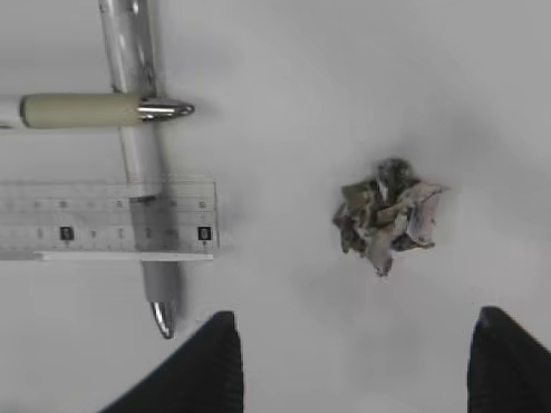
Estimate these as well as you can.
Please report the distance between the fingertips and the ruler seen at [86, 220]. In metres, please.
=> Around 0.129 m to the ruler seen at [86, 220].
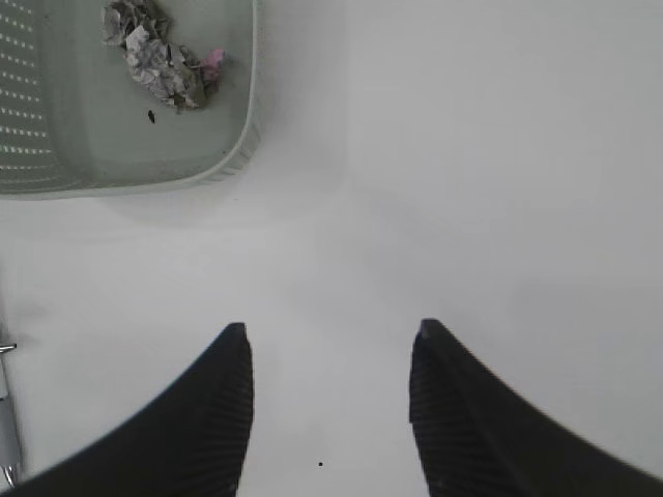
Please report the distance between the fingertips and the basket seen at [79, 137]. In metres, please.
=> Around 0.259 m to the basket seen at [79, 137].
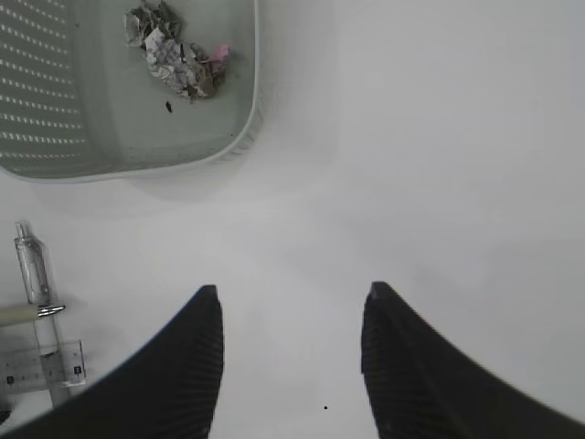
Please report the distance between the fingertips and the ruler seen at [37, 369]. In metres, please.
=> Around 0.281 m to the ruler seen at [37, 369].
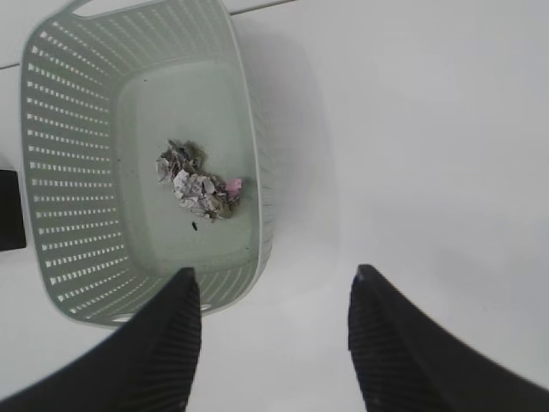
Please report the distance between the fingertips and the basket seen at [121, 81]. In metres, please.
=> Around 0.301 m to the basket seen at [121, 81].
